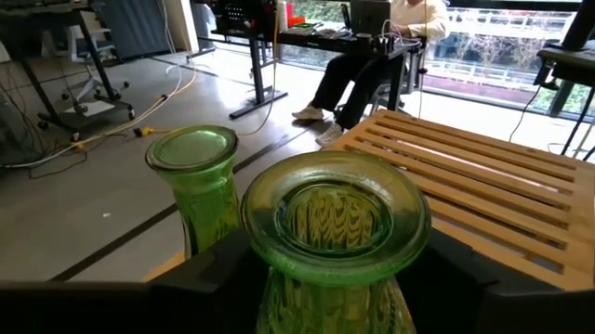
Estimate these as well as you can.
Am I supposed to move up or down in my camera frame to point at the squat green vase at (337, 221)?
up
